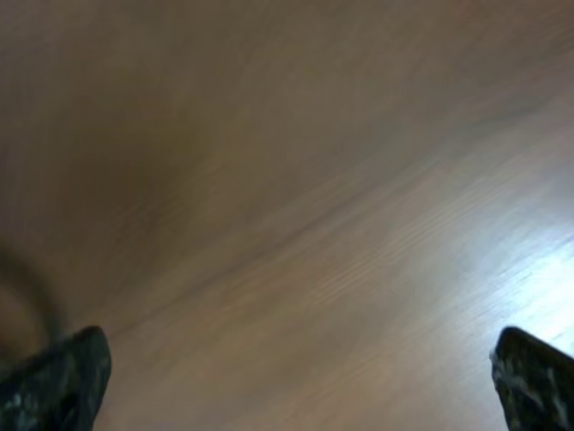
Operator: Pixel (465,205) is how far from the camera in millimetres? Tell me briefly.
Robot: The range from the camera to pixel (465,205) is 209 mm.
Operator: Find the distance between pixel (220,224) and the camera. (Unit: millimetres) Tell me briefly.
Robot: Pixel (220,224) is at a depth of 210 mm.
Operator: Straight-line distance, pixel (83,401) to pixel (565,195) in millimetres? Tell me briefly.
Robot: The 3D distance between pixel (83,401) and pixel (565,195) comes to 240 mm.
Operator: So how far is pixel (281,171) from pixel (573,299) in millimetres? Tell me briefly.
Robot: As the crow flies, pixel (281,171) to pixel (573,299) is 180 mm.
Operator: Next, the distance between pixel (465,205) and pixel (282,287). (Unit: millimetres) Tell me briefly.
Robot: Between pixel (465,205) and pixel (282,287), the distance is 110 mm.
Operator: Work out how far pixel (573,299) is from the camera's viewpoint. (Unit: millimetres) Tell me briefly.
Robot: The camera depth at pixel (573,299) is 214 mm.
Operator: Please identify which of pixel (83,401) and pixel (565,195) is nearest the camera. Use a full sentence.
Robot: Looking at pixel (83,401) and pixel (565,195), the camera sits closer to pixel (83,401).
